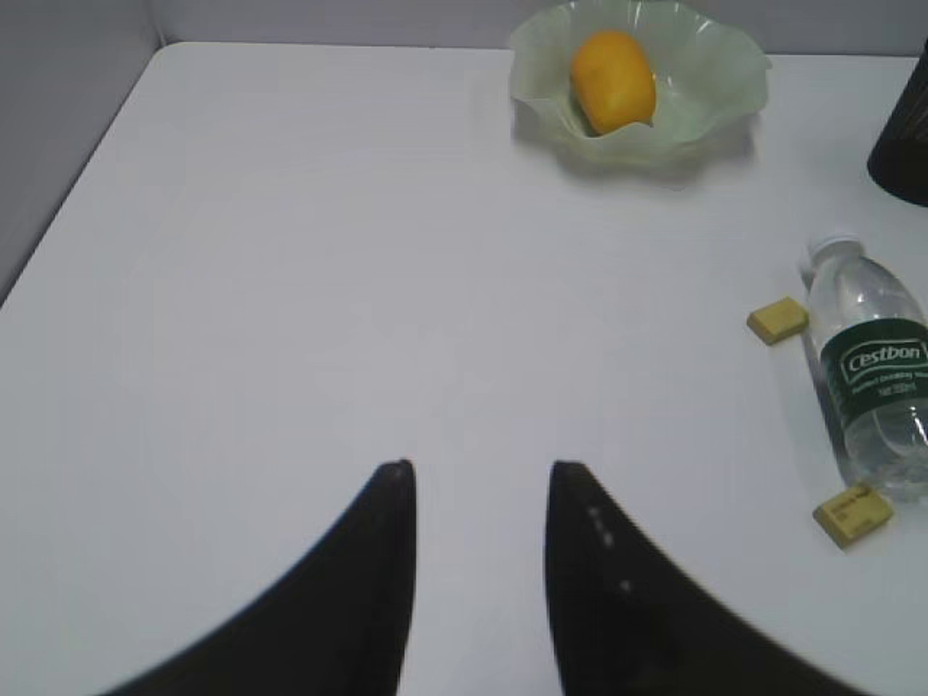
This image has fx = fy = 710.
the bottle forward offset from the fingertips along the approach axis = 0.236m.
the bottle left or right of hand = Right.
